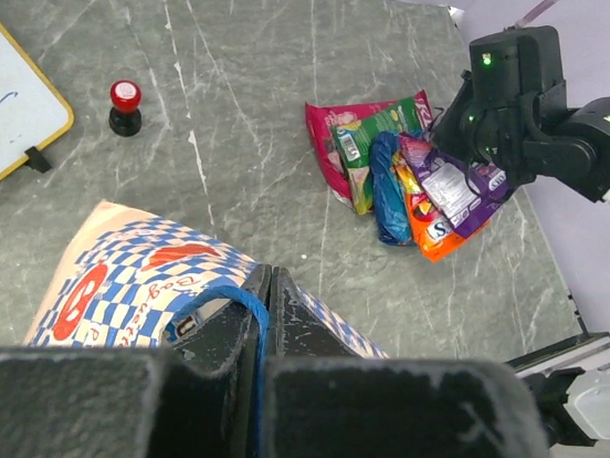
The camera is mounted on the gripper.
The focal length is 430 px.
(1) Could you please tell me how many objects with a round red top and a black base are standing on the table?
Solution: Just one.
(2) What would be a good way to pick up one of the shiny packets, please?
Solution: Pinch an edge gently, without crushing the contents.
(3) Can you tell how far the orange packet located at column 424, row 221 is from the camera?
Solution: ~23.6 inches
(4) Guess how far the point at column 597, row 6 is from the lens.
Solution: ~28.0 inches
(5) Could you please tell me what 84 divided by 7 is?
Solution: It is 12.
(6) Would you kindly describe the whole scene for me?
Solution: A grey, marble-patterned surface is seen from above, with a group of colourful packets near a black robotic arm on the right. A blue-and-white checked bag with red details lies at the lower left, partly behind a dark gripper and a blue cable. A small red-and-black object and the corner of a yellow-edged whiteboard are at the upper left.
